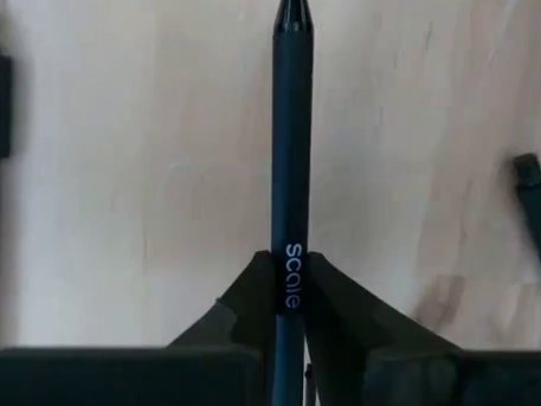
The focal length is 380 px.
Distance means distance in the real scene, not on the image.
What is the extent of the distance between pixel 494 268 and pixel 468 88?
2.35 inches

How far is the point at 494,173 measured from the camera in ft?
0.407

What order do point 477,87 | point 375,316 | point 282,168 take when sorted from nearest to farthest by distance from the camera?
point 375,316
point 282,168
point 477,87

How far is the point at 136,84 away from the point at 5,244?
0.068m

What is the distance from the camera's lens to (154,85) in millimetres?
113

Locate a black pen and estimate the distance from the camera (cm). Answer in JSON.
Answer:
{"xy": [290, 159], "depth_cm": 9.6}

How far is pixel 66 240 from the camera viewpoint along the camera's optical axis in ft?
0.400

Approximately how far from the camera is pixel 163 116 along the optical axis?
0.379 feet

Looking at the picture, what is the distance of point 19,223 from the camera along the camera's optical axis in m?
0.120

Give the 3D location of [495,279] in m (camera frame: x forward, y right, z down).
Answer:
(0.132, 0.075, 0.026)

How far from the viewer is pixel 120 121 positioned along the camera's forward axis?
11.5 cm

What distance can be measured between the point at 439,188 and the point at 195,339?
0.095 metres

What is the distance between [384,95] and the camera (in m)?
0.117

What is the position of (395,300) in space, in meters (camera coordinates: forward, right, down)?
(0.132, 0.042, 0.033)

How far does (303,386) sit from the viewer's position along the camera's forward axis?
0.104m

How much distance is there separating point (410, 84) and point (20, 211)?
127mm

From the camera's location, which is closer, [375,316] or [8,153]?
[375,316]

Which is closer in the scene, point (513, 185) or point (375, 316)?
point (375, 316)
